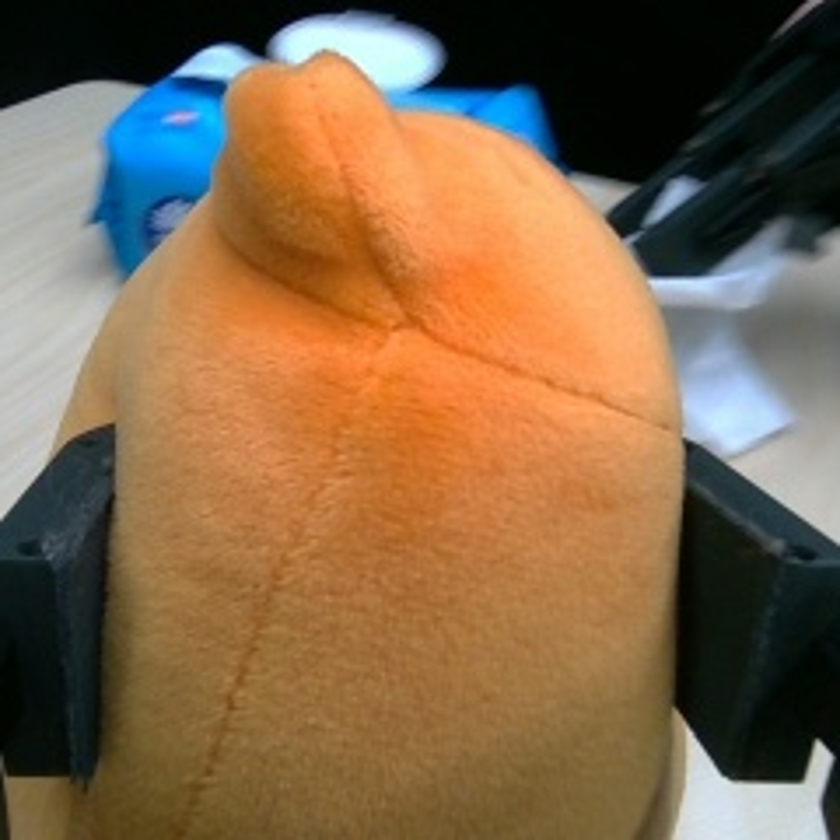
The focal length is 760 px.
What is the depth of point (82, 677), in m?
0.07
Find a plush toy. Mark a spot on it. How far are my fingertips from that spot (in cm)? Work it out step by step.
Where the fingertips would meet: at (372, 470), depth ≈ 11.4 cm
Plush toy: at (376, 376), depth ≈ 6.7 cm
Ahead = object depth − fingertip depth = 6.7 − 11.4 = -4.7 cm
Right of the fingertips ≈ -0.4 cm
Down from the fingertips ≈ -1.1 cm
Straight-line distance = √(ahead² + right² + down²) = √((-4.7)² + (-0.4)² + (-1.1)²) = 4.8 cm
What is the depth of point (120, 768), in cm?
7.1
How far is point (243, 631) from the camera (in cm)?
6.7
